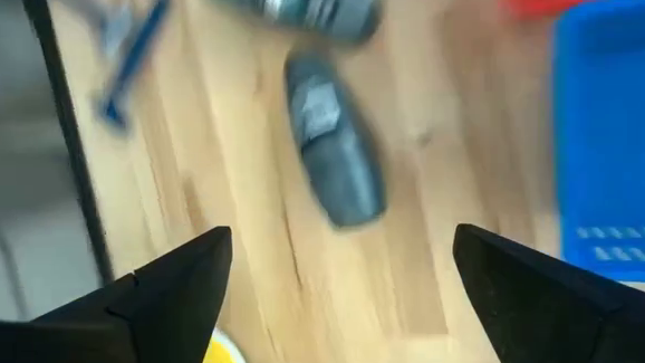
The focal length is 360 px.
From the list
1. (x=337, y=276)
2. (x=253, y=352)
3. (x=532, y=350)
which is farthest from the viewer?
(x=253, y=352)

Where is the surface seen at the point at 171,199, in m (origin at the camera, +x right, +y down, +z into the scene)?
(-0.122, 0.014, 0.292)

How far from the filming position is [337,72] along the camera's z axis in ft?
0.771

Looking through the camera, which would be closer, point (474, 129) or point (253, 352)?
point (474, 129)

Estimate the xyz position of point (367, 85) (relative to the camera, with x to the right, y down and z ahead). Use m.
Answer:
(0.028, -0.060, 0.230)

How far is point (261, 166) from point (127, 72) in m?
0.140

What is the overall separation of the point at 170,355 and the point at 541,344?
0.079 m

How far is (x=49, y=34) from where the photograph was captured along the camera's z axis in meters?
0.313

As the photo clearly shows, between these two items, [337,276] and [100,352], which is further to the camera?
[337,276]

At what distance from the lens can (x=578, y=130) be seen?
0.641ft

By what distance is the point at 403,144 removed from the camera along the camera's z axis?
227mm

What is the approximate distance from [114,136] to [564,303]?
0.328m

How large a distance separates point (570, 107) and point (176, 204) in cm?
26.6

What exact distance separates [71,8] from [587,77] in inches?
14.86

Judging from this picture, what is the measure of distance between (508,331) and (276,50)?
0.710 ft

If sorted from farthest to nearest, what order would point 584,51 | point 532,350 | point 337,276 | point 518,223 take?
point 337,276 → point 518,223 → point 584,51 → point 532,350

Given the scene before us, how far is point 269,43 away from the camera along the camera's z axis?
0.248 metres

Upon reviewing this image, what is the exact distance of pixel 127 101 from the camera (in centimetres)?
29.4

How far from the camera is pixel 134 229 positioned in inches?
12.15

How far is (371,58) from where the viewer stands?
0.227m

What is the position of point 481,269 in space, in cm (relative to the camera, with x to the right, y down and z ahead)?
(4.5, 2.5, 10.2)

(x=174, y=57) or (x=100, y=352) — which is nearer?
(x=100, y=352)

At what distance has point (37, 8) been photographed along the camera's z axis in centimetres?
31.2
